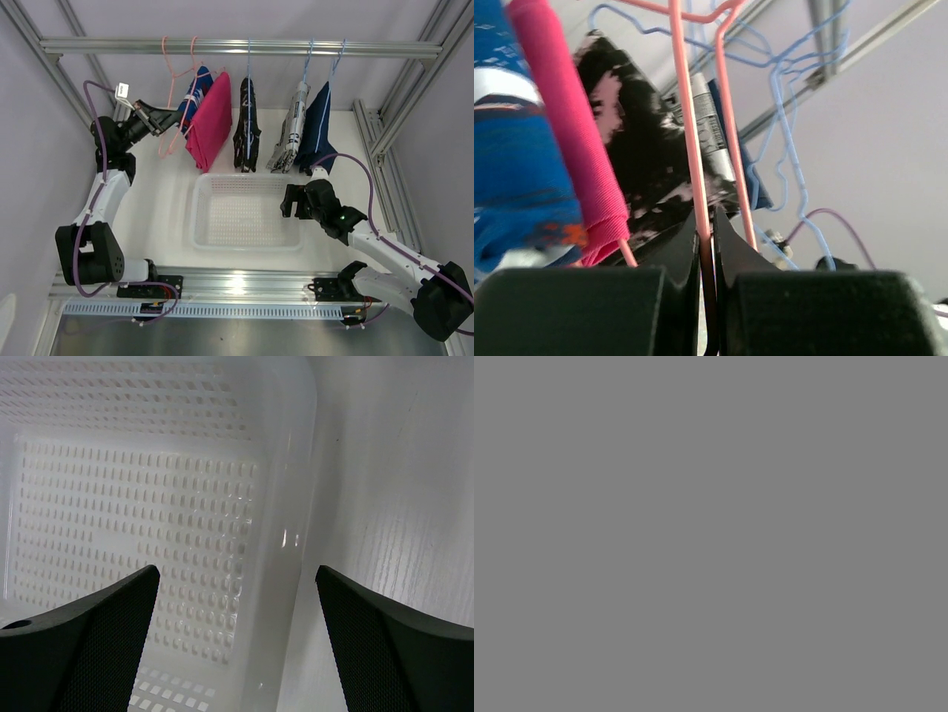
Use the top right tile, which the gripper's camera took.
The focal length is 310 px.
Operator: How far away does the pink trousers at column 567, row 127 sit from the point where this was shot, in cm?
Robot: 20.7 centimeters.
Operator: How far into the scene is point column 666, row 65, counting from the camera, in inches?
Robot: 34.0 inches.
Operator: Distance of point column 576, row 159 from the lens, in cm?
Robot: 20.3 centimeters.
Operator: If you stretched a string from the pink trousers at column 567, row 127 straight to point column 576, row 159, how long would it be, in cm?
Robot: 2.4 centimeters.
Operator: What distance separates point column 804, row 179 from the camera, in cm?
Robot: 88.5 centimeters.
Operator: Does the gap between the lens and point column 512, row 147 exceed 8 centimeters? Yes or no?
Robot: Yes.
